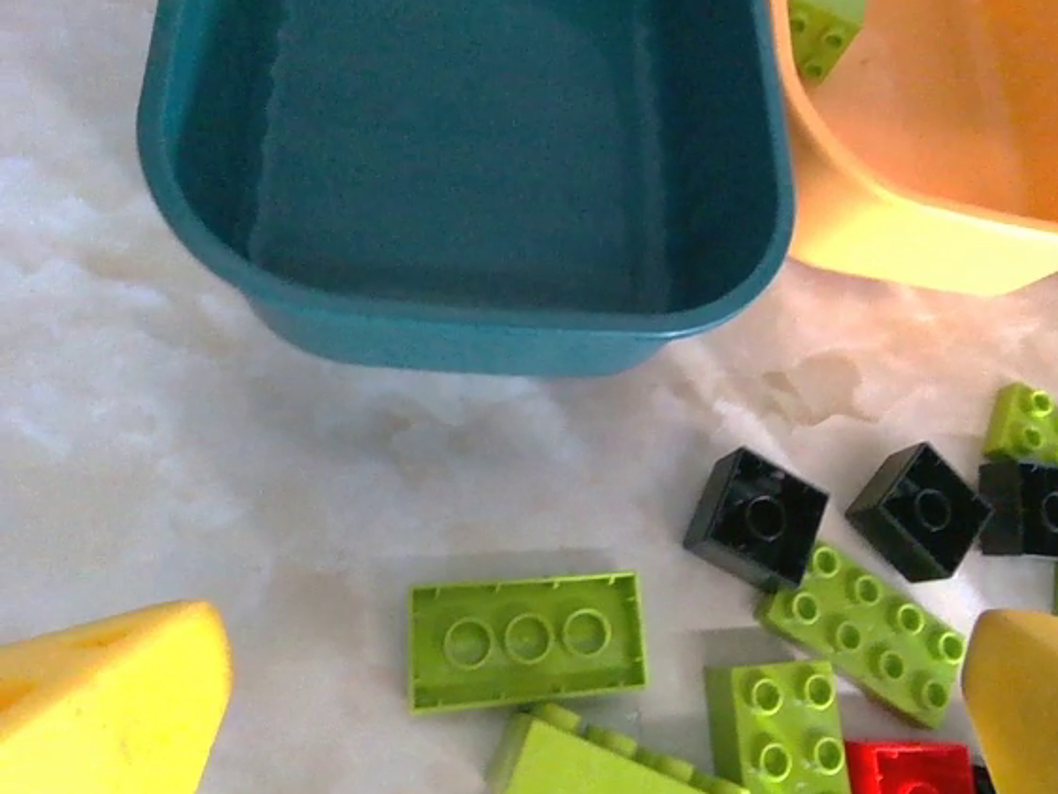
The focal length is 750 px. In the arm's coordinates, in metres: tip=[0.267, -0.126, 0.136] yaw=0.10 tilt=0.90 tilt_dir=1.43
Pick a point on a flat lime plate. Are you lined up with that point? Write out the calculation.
Flat lime plate: pixel (529, 638)
Where the gripper would land, going straight down: (468, 667)
Offset right in the image ≈ 0.016 m
Offset up in the image ≈ 0.008 m
Image right, in the arm's axes = (cos(yaw), sin(yaw)) = (cos(0.10), sin(0.10)) = (0.995, 0.100)
Image up, in the arm's axes = (-sin(yaw), cos(yaw)) = (-0.100, 0.995)
Move = offset right × image right + offset up × image up = 0.016 × (0.995, 0.100) + 0.008 × (-0.100, 0.995) = (0.015, 0.010) m
New position = tip + move = (0.267, -0.126) + (0.015, 0.010) = (0.282, -0.116) m
Length of the move = √(0.015² + 0.010²) = 0.018 m
Lined up (within 0.02 m)? 0.018 < 0.02, so yes
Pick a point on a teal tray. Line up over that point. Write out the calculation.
Teal tray: pixel (472, 123)
Where the gripper would land, going straight down: (468, 667)
Offset right in the image ≈ -0.012 m
Offset up in the image ≈ 0.179 m
Image right, in the arm's axes = (cos(yaw), sin(yaw)) = (cos(0.10), sin(0.10)) = (0.995, 0.100)
Image up, in the arm's axes = (-sin(yaw), cos(yaw)) = (-0.100, 0.995)
Move = offset right × image right + offset up × image up = -0.012 × (0.995, 0.100) + 0.179 × (-0.100, 0.995) = (-0.030, 0.177) m
New position = tip + move = (0.267, -0.126) + (-0.030, 0.177) = (0.237, 0.051) m
Length of the move = √((-0.030)² + 0.177²) = 0.180 m
Lined up before the move (within 0.02 m)? 0.180 ≥ 0.02, so no
